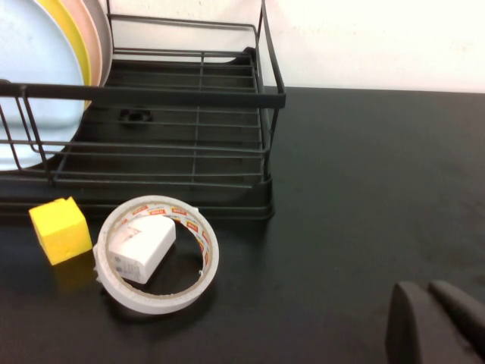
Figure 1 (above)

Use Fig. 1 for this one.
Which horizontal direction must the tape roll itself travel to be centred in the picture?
right

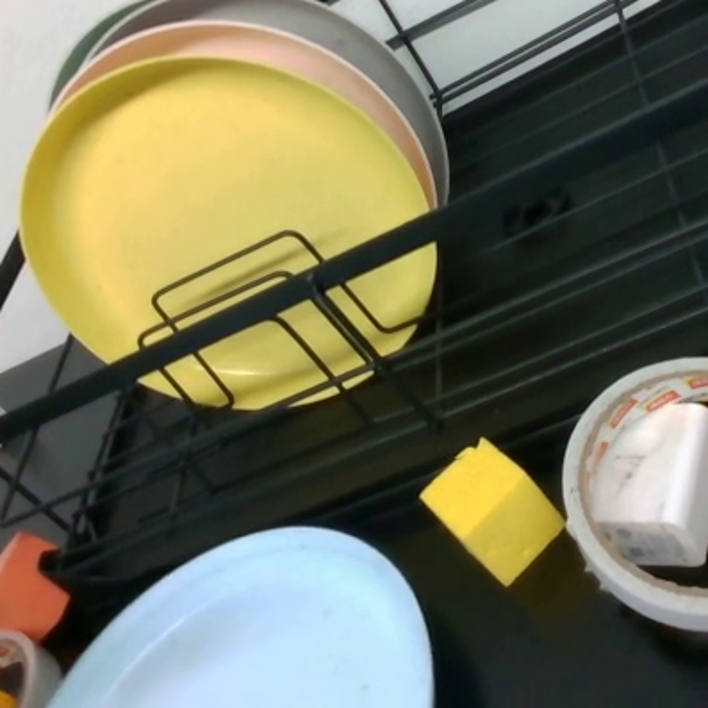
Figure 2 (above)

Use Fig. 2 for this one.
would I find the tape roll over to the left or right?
right

